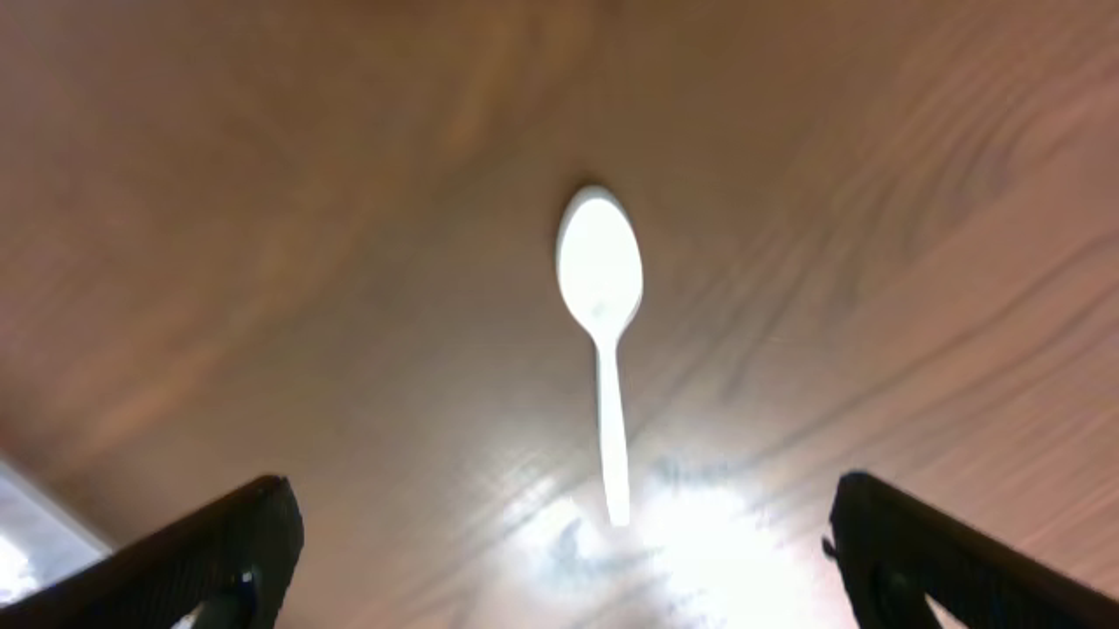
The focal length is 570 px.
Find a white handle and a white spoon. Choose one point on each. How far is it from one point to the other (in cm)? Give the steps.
White handle: at (612, 421), depth: about 28.9 cm
White spoon: at (597, 250), depth: about 26.9 cm
Difference across the image: about 8.5 cm
Depth difference = 28.9 - 26.9 = 2.0 cm
Straight-line distance = sqrt(difference across the image^2 + depth difference^2) = sqrt(8.5^2 + 2.0^2) = 8.7 cm
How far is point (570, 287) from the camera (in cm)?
27.2
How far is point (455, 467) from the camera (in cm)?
29.3
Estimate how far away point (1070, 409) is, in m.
0.290
